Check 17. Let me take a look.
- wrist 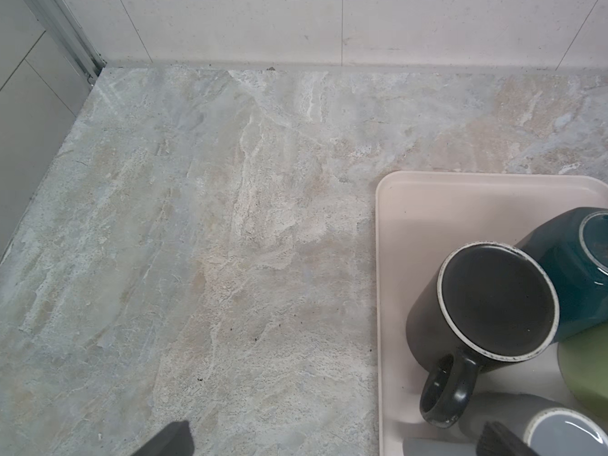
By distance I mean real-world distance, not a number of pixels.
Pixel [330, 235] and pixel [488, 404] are 20 cm apart.
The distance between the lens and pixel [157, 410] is 27 cm.
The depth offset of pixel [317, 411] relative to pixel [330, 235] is -8 cm.
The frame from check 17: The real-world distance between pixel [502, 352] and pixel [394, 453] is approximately 12 cm.
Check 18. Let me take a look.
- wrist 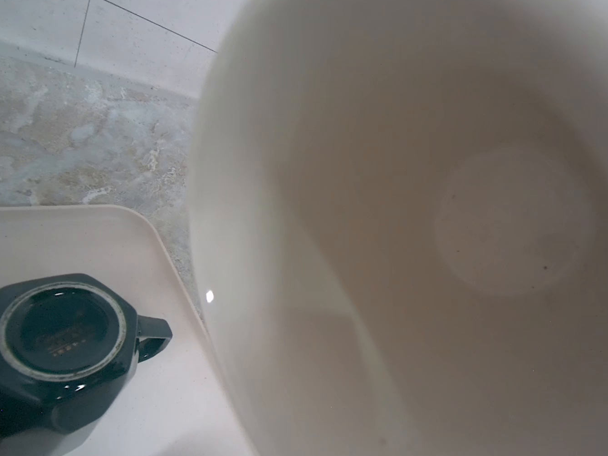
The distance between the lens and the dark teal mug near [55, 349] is 14 cm.
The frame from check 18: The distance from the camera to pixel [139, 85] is 47 cm.
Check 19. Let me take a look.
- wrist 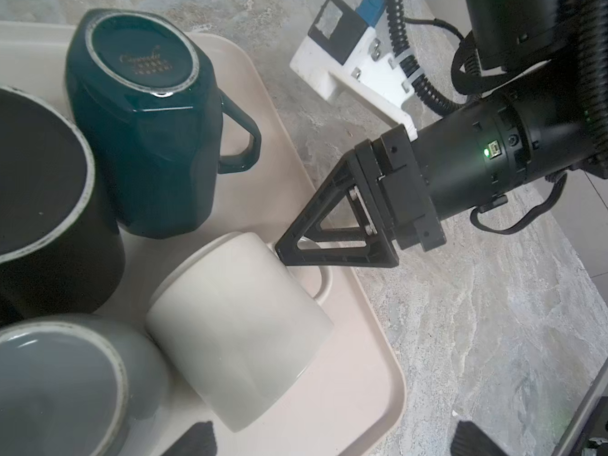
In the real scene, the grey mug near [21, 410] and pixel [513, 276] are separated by 45 cm, point to point.
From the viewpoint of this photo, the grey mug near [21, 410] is 10 cm away.
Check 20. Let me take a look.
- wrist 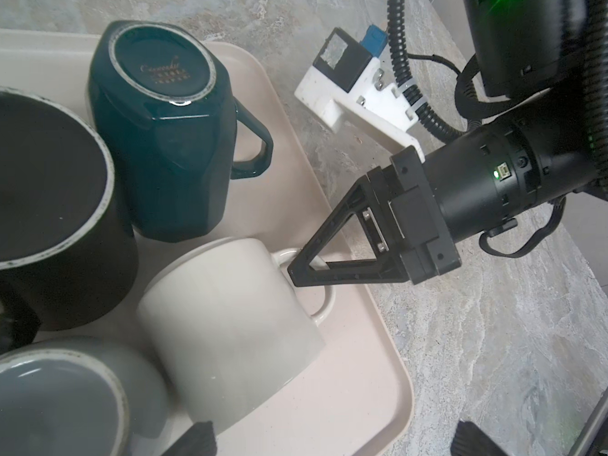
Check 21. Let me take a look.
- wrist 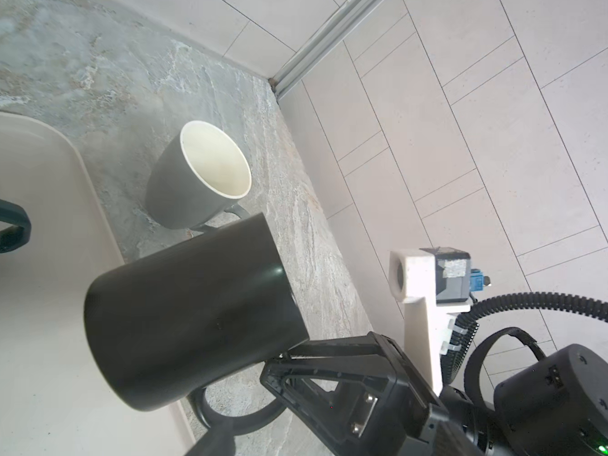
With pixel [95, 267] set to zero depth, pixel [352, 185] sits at 40 cm.
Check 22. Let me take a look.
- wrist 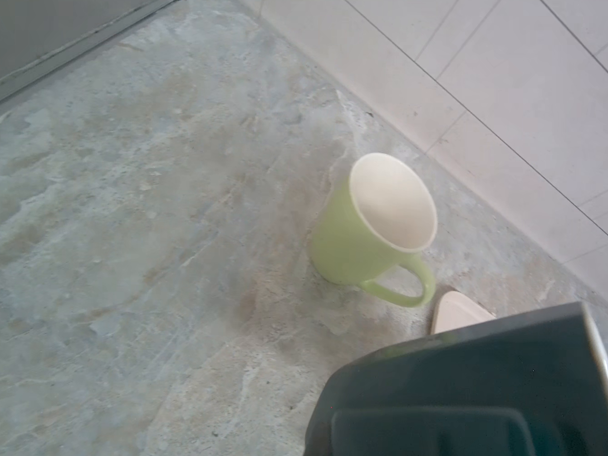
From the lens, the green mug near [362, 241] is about 22 cm away.
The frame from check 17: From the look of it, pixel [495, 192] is 33 cm from the camera.
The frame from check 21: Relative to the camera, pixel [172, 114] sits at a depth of 45 cm.
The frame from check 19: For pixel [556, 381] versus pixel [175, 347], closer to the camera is pixel [175, 347].
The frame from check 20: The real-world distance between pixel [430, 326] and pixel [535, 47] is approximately 23 cm.
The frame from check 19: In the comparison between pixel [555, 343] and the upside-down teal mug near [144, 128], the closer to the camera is the upside-down teal mug near [144, 128].
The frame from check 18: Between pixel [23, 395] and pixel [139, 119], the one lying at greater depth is pixel [139, 119].
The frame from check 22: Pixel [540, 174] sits 45 cm from the camera.
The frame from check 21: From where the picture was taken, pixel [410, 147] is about 62 cm away.
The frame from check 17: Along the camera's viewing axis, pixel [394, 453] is 22 cm out.
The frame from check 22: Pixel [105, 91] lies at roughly 30 cm from the camera.
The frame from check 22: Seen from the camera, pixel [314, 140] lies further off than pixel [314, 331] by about 11 cm.
